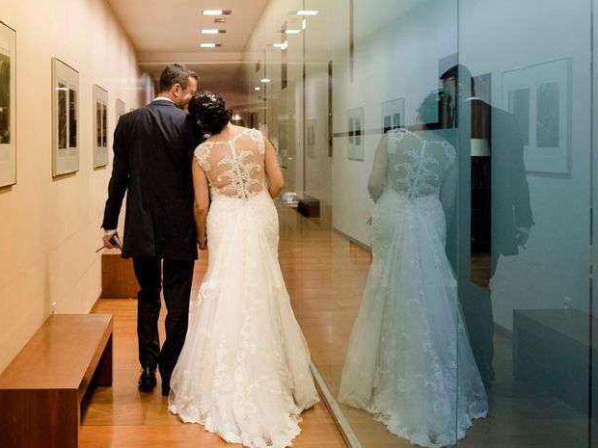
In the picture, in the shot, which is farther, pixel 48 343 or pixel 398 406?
pixel 48 343

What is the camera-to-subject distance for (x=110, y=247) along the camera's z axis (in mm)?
4645

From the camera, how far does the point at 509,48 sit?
1.56 m

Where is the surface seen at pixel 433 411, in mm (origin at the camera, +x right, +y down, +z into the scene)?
(384, 537, 2301)

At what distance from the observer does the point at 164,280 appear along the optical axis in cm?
449

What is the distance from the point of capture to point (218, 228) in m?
4.14

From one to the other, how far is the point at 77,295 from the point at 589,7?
214 inches

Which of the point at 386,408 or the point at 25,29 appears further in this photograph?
the point at 25,29

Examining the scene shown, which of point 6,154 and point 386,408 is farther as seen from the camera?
point 6,154

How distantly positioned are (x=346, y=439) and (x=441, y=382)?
5.30 feet

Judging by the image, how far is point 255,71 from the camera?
8177 mm

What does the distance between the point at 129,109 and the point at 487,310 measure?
914cm

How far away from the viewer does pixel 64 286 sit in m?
5.48

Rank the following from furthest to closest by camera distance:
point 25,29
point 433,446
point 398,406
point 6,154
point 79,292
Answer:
point 79,292 > point 25,29 > point 6,154 > point 398,406 > point 433,446

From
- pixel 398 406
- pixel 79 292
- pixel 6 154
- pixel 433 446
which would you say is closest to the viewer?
pixel 433 446

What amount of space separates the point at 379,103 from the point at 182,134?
5.51 feet

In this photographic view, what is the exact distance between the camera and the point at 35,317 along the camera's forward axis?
4358 mm

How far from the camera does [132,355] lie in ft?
18.0

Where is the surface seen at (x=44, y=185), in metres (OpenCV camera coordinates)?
(-1.50, -0.23, 4.76)

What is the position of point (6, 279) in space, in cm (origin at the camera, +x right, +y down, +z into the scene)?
(-133, 26, 367)

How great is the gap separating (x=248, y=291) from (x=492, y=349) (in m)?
2.45

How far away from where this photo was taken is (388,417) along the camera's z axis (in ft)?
9.41

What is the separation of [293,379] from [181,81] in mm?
1764
